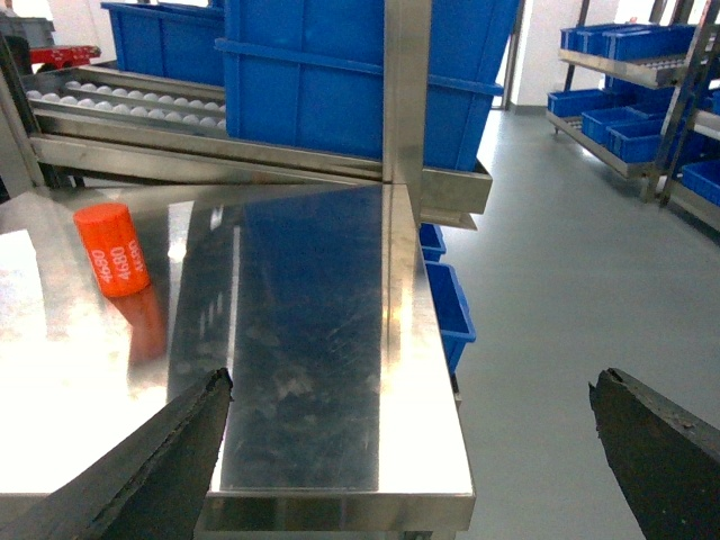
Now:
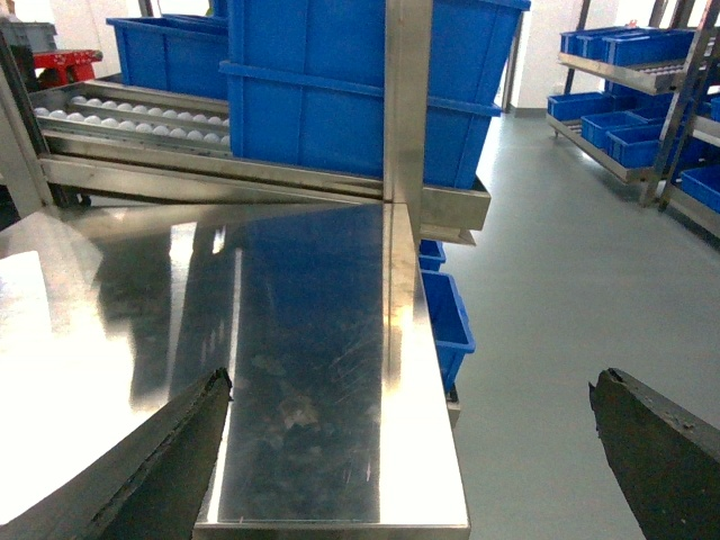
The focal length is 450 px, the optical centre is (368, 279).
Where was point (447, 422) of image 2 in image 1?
[450, 394]
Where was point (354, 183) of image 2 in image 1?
[353, 165]
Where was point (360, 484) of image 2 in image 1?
[358, 452]
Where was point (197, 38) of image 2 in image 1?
[194, 23]
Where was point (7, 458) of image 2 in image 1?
out of view
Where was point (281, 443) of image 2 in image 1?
[274, 412]
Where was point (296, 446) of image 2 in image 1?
[290, 414]
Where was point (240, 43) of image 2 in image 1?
[236, 19]
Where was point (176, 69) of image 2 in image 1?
[172, 54]
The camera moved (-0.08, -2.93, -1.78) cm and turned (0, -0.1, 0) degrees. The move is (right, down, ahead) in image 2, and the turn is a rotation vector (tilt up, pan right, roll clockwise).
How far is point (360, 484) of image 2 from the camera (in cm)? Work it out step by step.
In image 1: (358, 452)
Lens distortion: small
With the camera's turn undone = (358, 452) rotated by (0, 0.1, 0) degrees = (359, 452)
Parallax in y = 452 − 484 = -32 px
Pixels from centre = 452 − 279 = 173 px
Depth = (focal length × move down − pixels from centre × move ahead) / parallax = (450 × (-2.93) − 173 × (-1.78)) / (-32) = (-1318.5 − (-307.94)) / (-32) = -1010.56 / (-32) = 31.6 cm
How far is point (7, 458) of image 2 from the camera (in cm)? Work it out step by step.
In image 1: out of view, so can't triangulate
Estimated depth ≈ 32.6 cm
